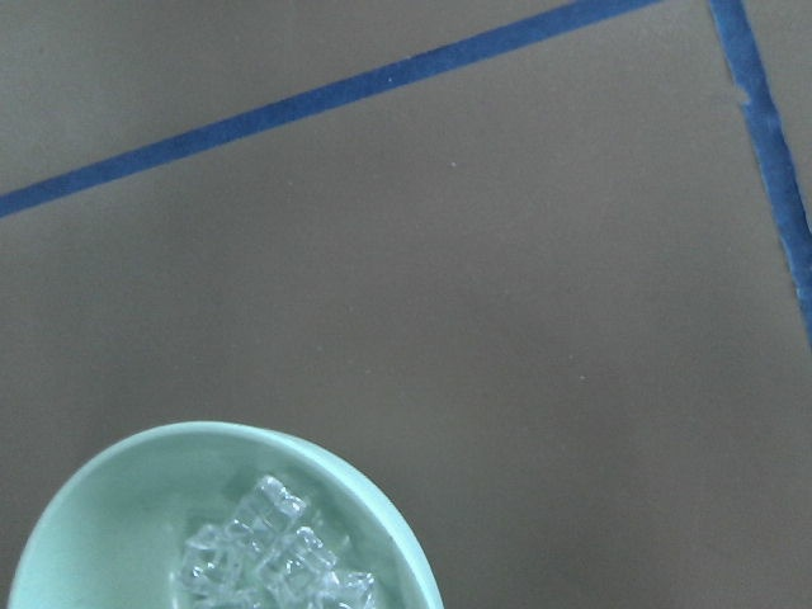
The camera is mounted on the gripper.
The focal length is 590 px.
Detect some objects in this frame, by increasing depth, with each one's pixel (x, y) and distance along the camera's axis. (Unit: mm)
- light green bowl: [112, 537]; 197 mm
- clear plastic cube: [294, 575]; 204 mm
- clear plastic cube: [261, 517]; 207 mm
- clear plastic cube: [211, 565]; 211 mm

